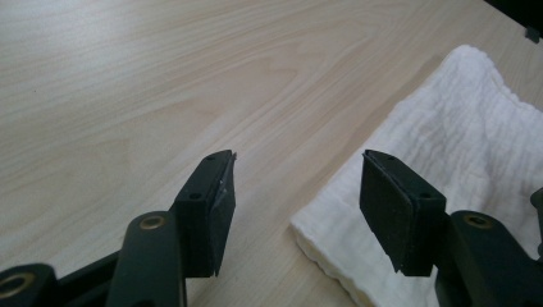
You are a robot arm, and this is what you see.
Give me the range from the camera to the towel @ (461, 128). 0.225 m
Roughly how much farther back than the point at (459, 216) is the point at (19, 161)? 0.065 m
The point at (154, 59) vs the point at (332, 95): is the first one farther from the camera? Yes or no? No
